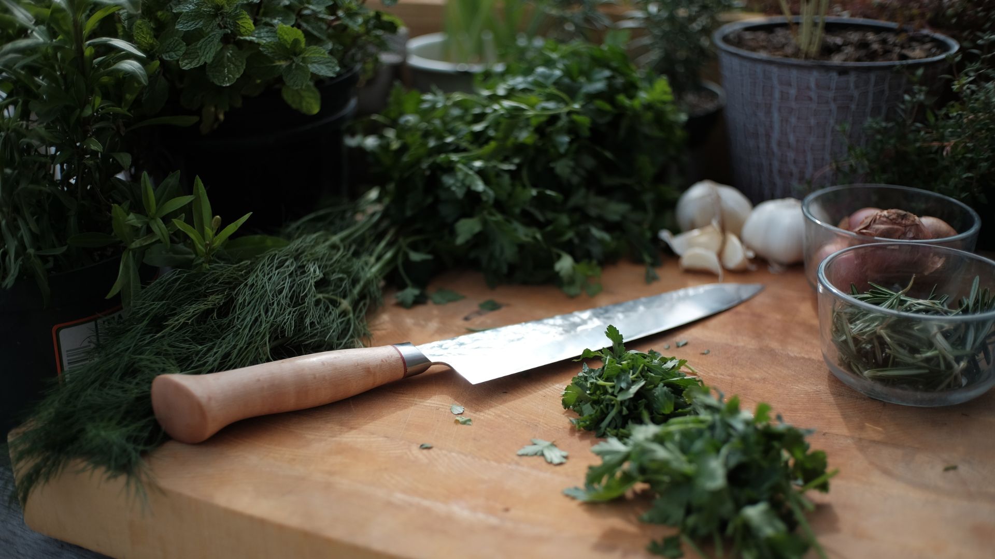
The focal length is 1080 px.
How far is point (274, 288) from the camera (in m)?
0.546
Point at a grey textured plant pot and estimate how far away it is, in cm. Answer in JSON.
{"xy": [806, 106], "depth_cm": 67.0}
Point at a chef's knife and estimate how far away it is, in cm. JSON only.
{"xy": [396, 363], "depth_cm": 53.0}
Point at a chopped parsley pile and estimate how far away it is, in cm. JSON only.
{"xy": [695, 457], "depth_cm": 43.6}
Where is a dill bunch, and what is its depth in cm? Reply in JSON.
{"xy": [202, 344], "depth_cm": 52.4}
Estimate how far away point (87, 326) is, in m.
0.520
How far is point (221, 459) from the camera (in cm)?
48.5
